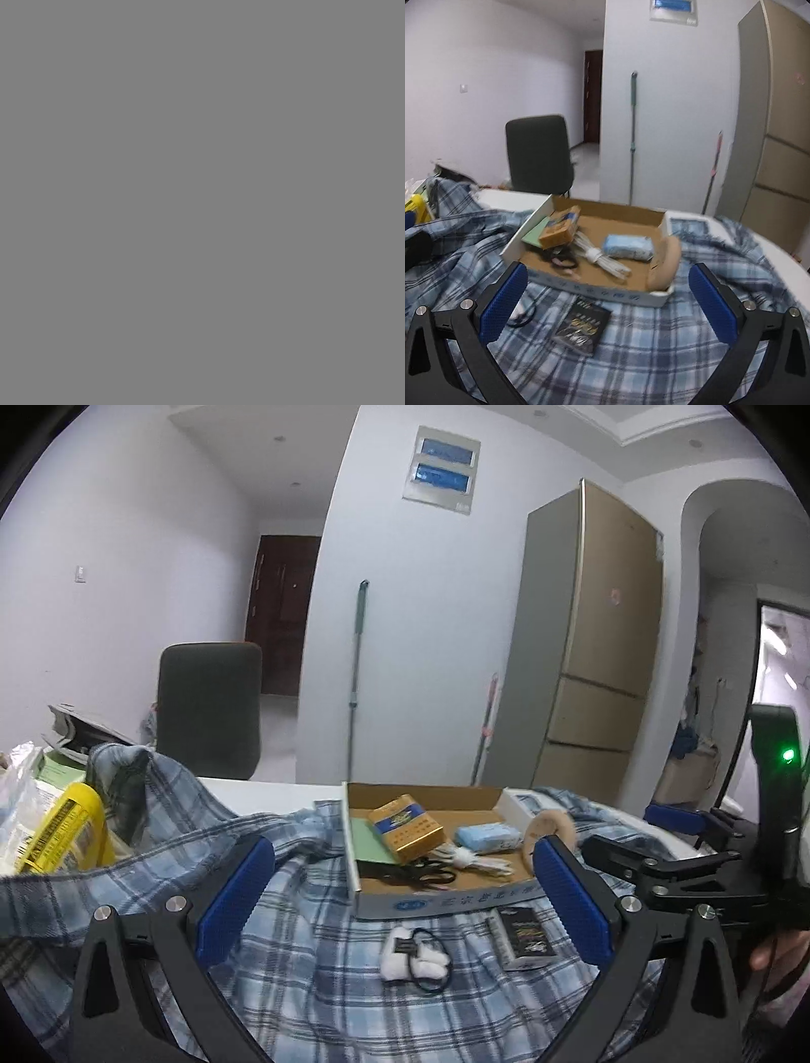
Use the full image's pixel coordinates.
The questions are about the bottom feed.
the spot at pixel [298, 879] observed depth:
0.257 m.
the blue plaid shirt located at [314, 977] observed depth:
0.173 m.
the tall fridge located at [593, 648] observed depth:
0.953 m.
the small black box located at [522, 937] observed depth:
0.217 m.
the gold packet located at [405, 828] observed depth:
0.311 m.
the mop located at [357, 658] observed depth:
1.331 m.
